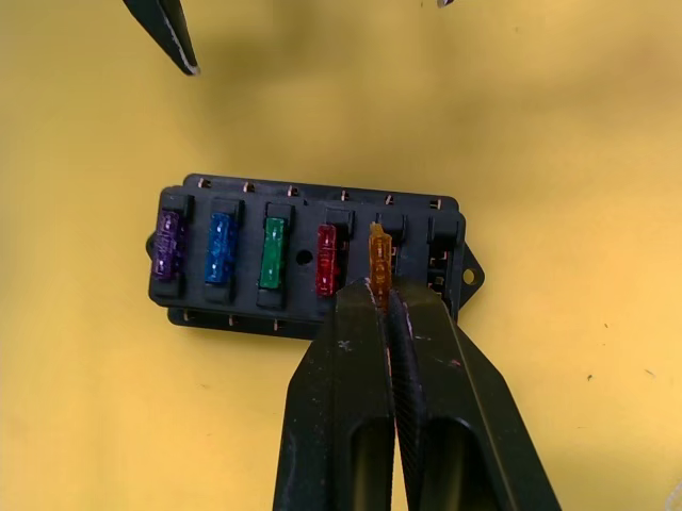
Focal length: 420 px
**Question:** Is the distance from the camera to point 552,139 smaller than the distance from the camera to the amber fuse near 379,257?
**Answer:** nope

